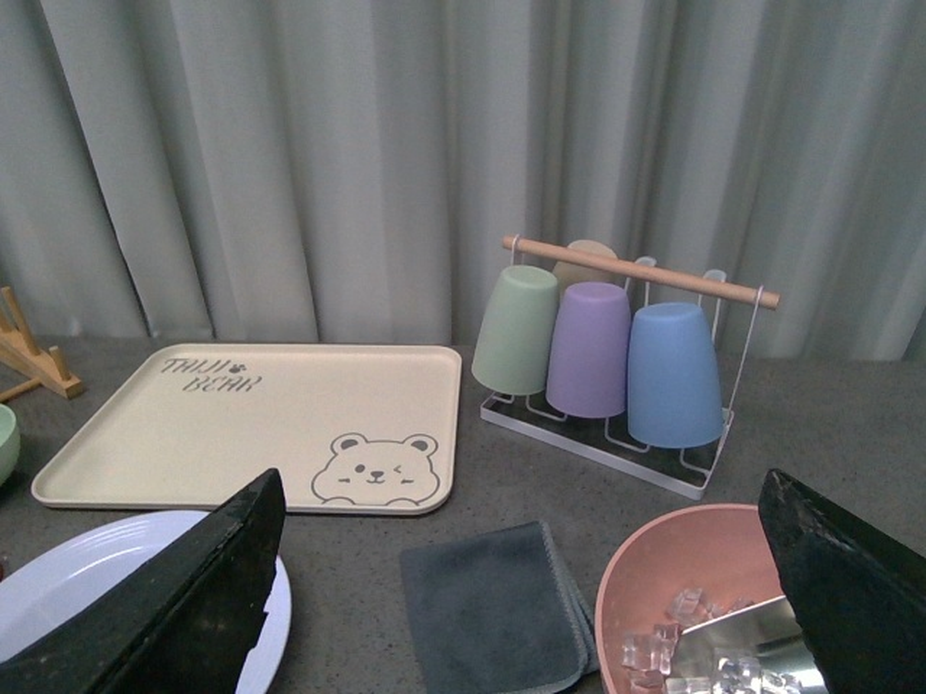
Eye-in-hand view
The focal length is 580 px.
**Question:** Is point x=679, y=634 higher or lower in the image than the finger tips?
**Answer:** Lower

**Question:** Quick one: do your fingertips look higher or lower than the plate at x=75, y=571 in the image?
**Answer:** Higher

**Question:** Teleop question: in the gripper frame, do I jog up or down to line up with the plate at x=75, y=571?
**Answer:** Down

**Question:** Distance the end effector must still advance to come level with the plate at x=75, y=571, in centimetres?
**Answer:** 20.3 cm

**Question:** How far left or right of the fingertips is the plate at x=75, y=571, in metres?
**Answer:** Left: 0.291 m

